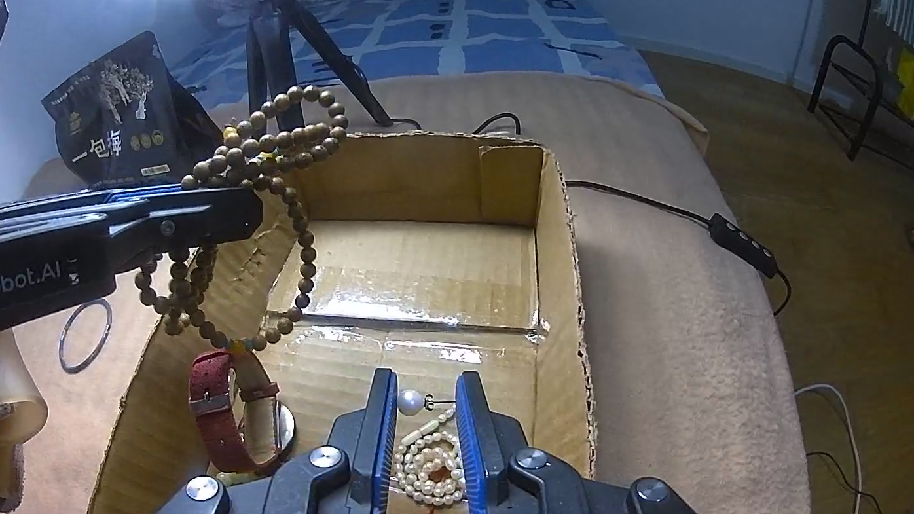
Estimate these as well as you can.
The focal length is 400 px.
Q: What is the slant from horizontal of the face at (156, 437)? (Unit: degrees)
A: 78°
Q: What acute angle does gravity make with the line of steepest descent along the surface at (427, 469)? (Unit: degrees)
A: 83°
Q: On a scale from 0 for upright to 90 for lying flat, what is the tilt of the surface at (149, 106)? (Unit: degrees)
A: 17°
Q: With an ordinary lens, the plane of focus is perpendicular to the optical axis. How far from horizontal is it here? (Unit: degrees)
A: 42°
